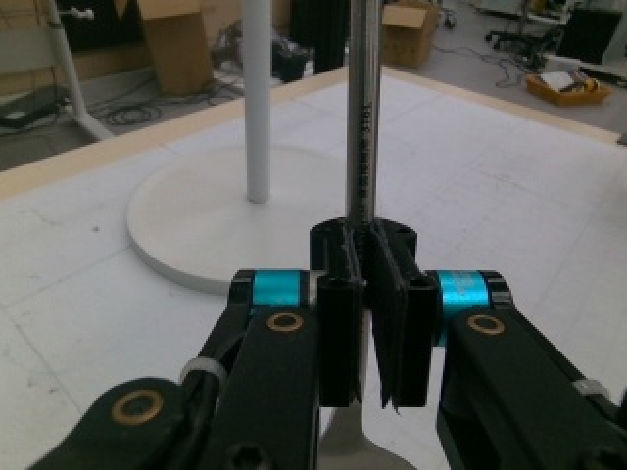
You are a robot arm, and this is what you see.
- Find the distance between the thin metal shaft at (363, 118) and the camera. Measure in mm. Reply in plain English.
- It's 100 millimeters away.
- how far is it the thin metal shaft at (363, 118) to pixel (57, 241)
Measure in mm. Reply in plain English.
- The distance is about 305 millimeters.
- So is pixel (508, 110) further from the camera than 1500 millimeters, would you say? True or false?
- false
